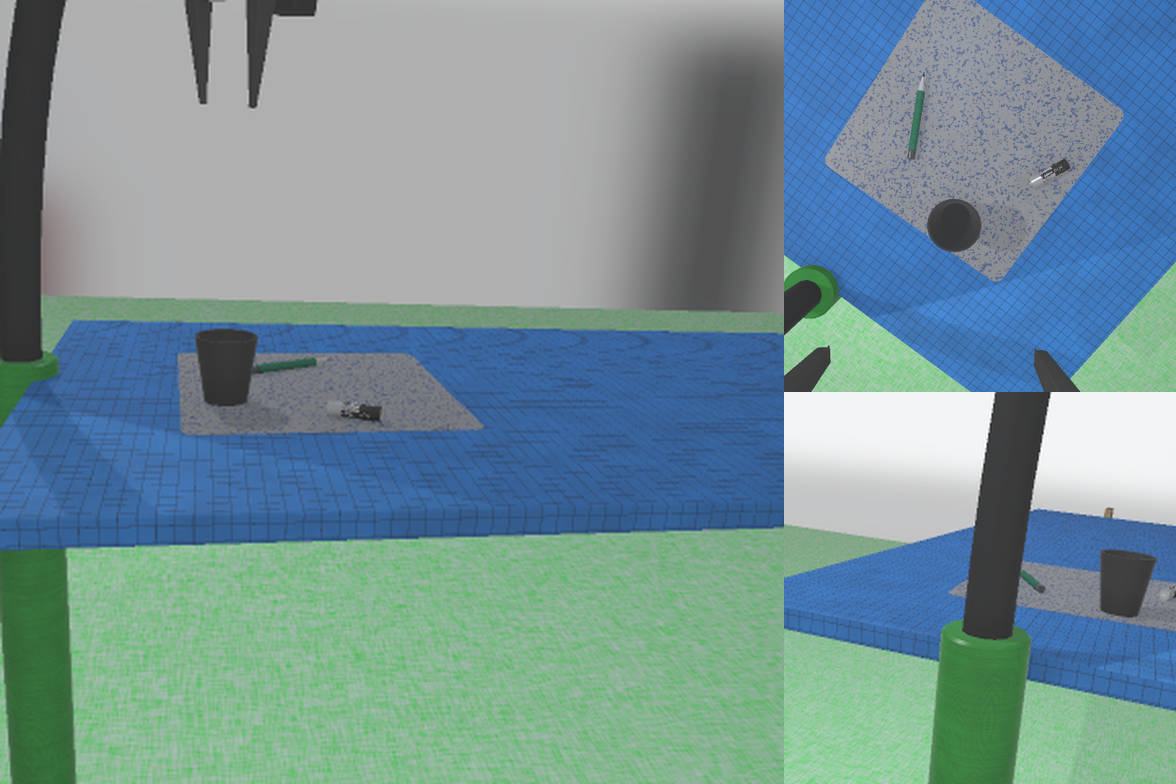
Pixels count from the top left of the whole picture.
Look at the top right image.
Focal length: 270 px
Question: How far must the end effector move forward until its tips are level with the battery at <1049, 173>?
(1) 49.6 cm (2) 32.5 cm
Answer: 2

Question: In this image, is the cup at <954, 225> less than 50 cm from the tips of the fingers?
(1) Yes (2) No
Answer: 1

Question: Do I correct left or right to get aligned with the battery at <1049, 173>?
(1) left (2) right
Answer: 2

